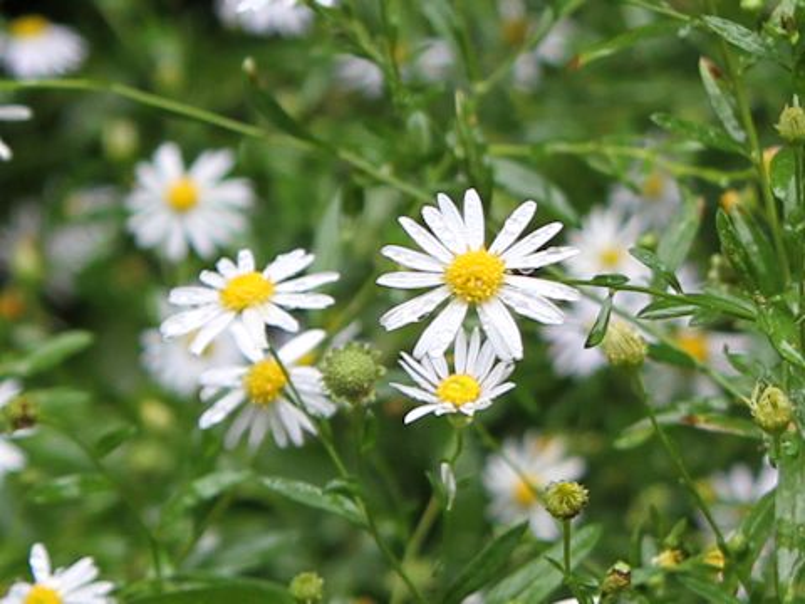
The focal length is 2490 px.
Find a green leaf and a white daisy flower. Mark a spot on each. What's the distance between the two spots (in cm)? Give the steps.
Green leaf: at (314, 497), depth ≈ 33.6 cm
White daisy flower: at (475, 275), depth ≈ 31.8 cm
Offset across the image ≈ 3.6 cm
Depth offset = 33.6 - 31.8 = 1.8 cm
Distance = √(offset across the image² + depth offset²) = √(3.6² + 1.8²) = 4.0 cm
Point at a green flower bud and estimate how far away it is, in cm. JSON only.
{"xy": [353, 373], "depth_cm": 32.3}
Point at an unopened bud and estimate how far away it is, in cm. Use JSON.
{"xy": [772, 410], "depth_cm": 30.4}
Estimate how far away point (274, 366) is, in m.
0.35
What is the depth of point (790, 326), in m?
0.31
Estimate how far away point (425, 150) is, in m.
0.37
